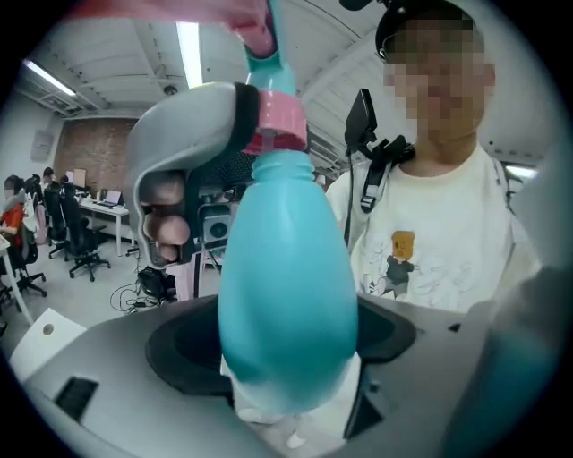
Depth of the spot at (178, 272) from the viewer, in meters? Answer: 0.939m, roughly.
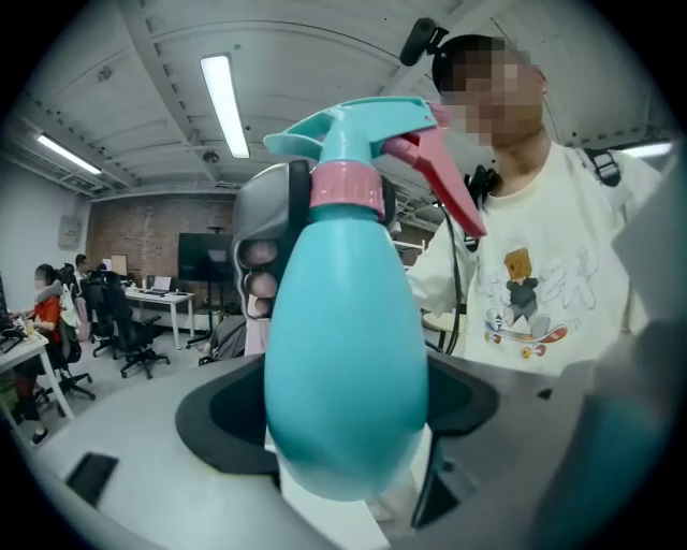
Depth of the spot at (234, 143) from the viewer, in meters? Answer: 1.247m, roughly.
